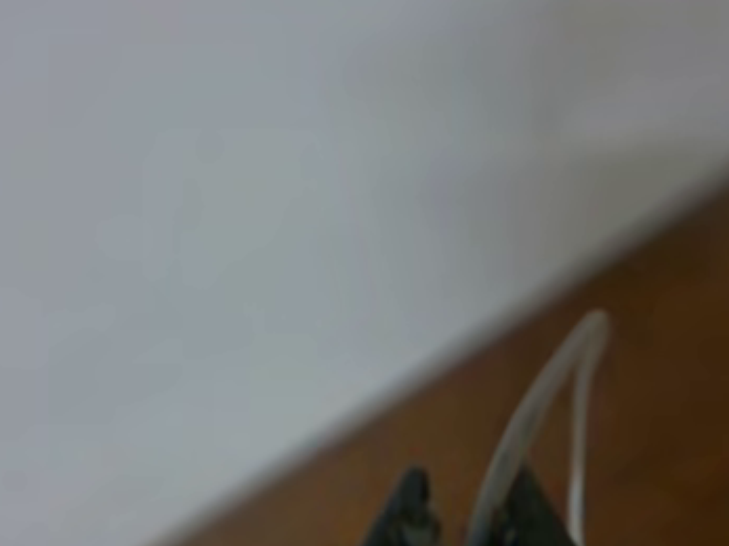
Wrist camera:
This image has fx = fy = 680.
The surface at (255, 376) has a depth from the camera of 0.342 m.
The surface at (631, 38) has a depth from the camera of 0.272 m.
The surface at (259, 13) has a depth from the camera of 0.218 m.
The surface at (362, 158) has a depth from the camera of 0.272 m.
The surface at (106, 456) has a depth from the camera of 0.346 m.
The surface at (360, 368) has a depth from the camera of 0.369 m.
